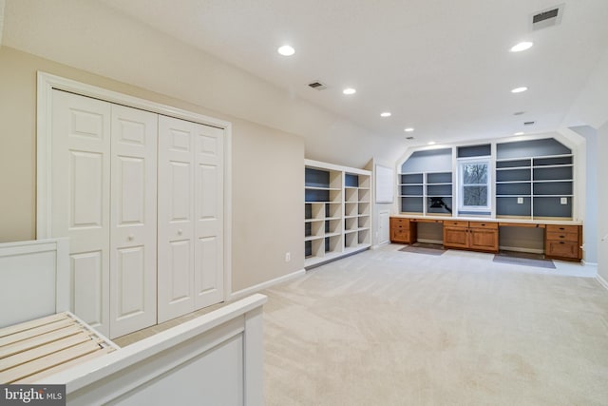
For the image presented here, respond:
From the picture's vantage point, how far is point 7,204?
6.29 feet

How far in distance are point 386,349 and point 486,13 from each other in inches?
107

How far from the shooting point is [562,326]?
2738mm

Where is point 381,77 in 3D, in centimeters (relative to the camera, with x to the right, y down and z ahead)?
(88, -143, 320)

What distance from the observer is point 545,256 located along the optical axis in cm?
572

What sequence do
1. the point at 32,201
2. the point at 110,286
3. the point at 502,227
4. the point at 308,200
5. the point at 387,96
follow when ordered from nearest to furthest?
1. the point at 32,201
2. the point at 110,286
3. the point at 387,96
4. the point at 308,200
5. the point at 502,227

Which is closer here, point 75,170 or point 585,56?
point 75,170

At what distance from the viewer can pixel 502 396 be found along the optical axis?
5.80ft

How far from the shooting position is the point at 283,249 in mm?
4199

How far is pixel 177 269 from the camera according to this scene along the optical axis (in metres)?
2.91

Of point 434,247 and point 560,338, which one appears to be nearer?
point 560,338

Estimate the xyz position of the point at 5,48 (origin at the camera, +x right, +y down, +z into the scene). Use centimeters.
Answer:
(-202, -105, 189)

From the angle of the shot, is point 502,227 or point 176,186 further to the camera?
point 502,227

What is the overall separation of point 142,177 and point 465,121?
514 centimetres

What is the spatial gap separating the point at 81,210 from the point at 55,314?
84 cm

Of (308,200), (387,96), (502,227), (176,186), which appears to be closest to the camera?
(176,186)

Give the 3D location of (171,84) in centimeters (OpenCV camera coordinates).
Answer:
(-127, -113, 267)

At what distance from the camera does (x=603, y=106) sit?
348 cm

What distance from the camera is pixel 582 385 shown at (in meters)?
1.88

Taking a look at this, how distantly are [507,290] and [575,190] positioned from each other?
137 inches

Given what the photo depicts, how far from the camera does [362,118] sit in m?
4.81

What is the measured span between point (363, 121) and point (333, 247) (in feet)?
8.33

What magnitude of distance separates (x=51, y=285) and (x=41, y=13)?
1754mm
